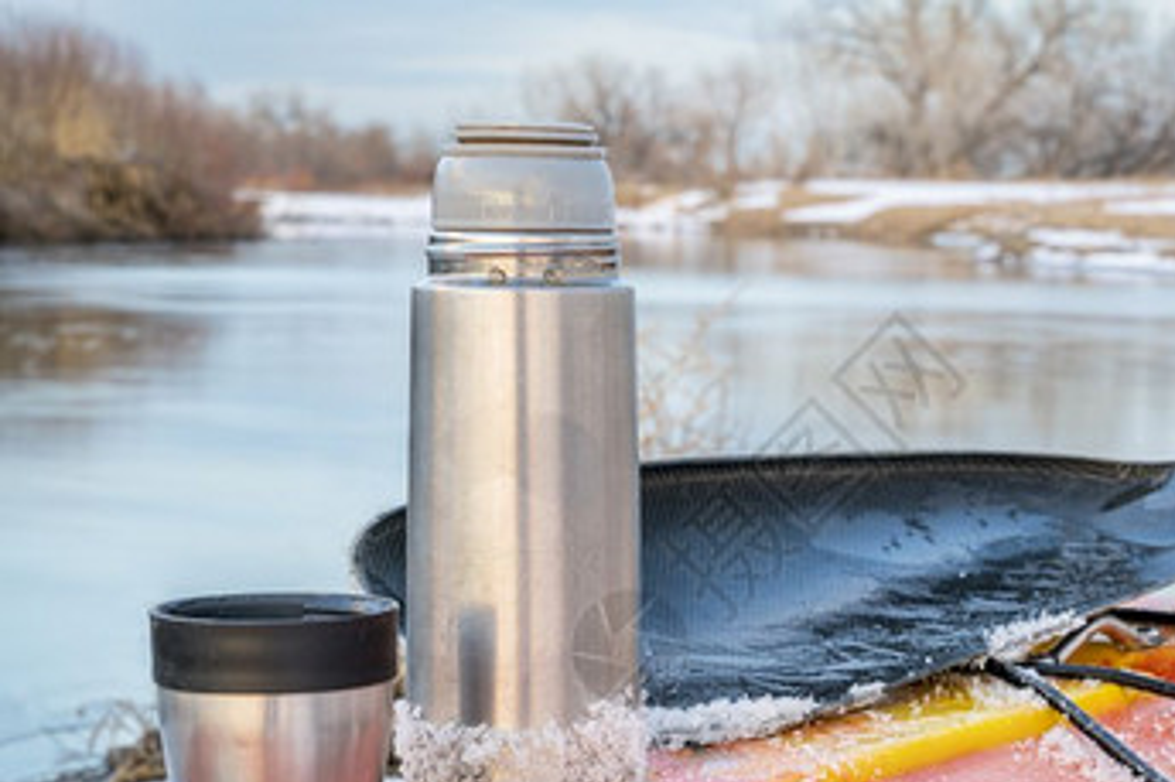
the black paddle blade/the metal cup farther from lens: The black paddle blade.
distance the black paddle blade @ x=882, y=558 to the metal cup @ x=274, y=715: 0.573 m.
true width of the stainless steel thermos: 0.083 m.
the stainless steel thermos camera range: 1.122 m.
